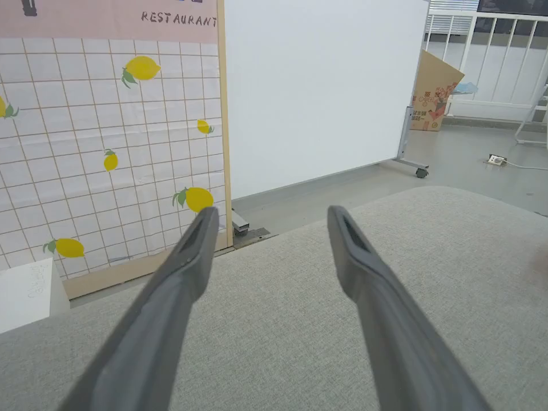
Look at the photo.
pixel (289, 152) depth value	41.9 inches.
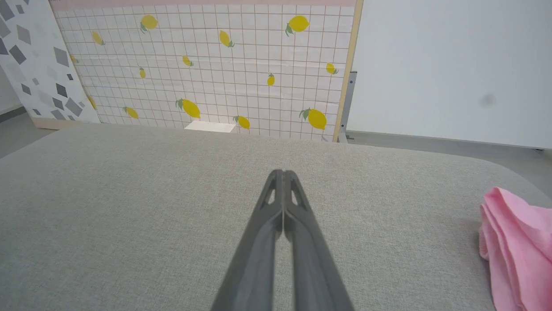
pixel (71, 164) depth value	14.0 inches.
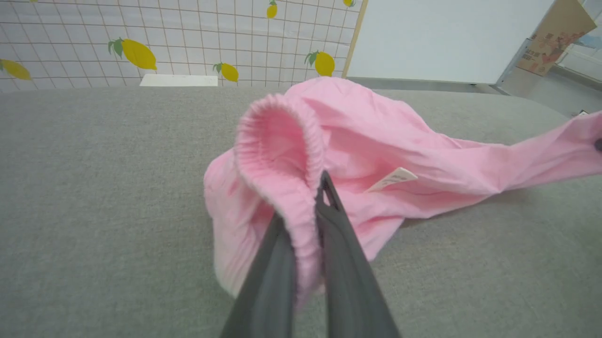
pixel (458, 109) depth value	13.9 inches.
